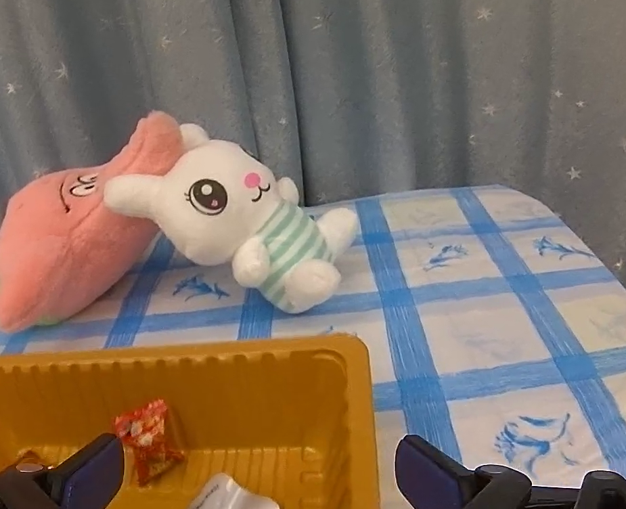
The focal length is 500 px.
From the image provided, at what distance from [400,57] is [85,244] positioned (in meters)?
0.39

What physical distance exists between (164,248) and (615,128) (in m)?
0.61

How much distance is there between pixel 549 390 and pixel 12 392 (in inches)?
14.06

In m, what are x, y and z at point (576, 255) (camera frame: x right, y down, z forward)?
(0.255, -0.006, 0.443)

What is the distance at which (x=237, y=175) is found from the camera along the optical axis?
0.38 meters

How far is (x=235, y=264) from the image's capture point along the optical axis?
373 millimetres

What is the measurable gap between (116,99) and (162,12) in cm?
19.6

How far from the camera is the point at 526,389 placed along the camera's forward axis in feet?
1.01

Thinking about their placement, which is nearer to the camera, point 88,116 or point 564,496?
point 564,496

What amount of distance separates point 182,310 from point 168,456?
7.25 inches

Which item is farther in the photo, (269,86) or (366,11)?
(269,86)

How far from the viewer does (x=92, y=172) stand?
436 millimetres

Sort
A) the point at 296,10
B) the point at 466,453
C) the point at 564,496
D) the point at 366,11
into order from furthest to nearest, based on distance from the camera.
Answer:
the point at 296,10
the point at 366,11
the point at 466,453
the point at 564,496

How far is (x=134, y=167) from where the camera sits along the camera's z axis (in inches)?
15.07

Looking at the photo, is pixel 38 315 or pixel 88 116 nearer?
pixel 38 315

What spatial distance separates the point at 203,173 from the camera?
1.210 feet

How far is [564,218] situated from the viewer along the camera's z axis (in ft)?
2.23

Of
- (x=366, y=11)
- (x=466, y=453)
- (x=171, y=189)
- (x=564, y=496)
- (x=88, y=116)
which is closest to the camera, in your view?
(x=564, y=496)

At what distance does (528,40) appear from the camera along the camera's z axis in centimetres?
57.5

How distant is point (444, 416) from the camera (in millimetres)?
298

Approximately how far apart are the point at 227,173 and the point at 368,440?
23.5cm

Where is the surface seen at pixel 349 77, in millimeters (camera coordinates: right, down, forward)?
(46, -208, 570)

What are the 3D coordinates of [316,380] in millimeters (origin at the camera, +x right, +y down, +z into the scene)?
(2, 67, 265)
